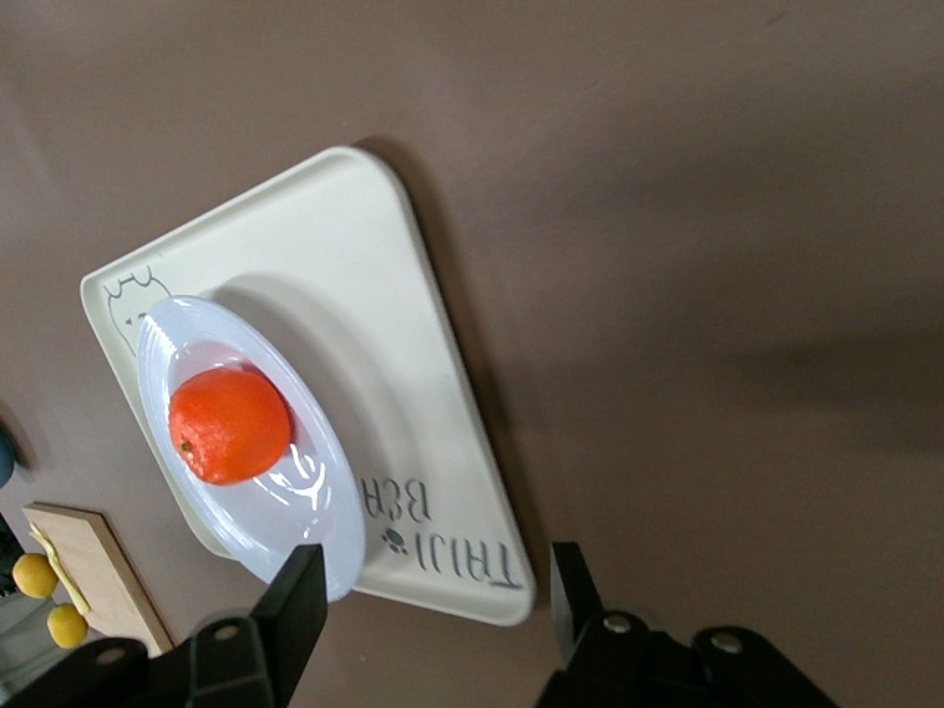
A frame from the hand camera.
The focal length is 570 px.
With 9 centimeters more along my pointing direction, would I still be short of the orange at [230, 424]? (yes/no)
Yes
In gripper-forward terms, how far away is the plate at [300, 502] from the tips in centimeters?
24.7 centimeters
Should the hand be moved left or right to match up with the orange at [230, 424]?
Left
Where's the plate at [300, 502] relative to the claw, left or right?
Left
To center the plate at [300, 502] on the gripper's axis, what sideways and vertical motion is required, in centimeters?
Left 11.5 centimeters, down 7.6 centimeters
